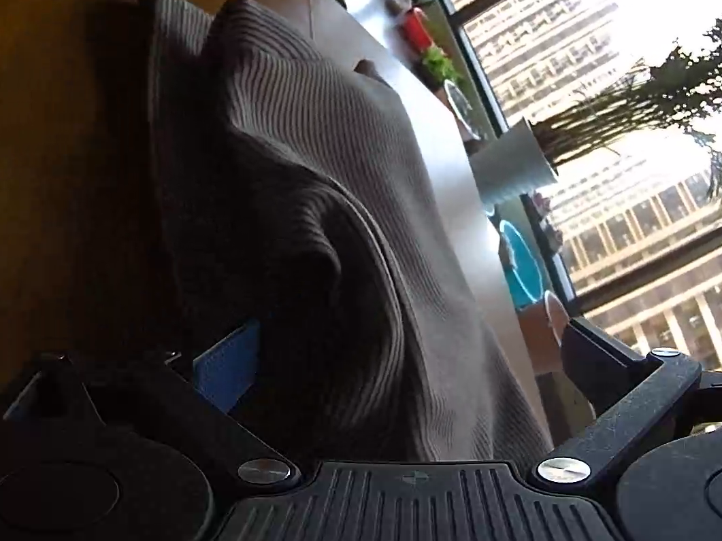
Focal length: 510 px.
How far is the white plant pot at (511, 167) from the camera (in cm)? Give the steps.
Actual size ≈ 25.2 cm
Opposite edges: (494, 140), (522, 193)
Apparent size = sqrt((522 - 494)^2 + (193 - 140)^2) = 60 px
Depth = focal length * actual size / apparent size = 510 * 25.2 / 60 = 214.2 cm
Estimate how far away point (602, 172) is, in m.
2.287
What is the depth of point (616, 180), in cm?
223.9
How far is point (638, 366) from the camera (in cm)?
10.1
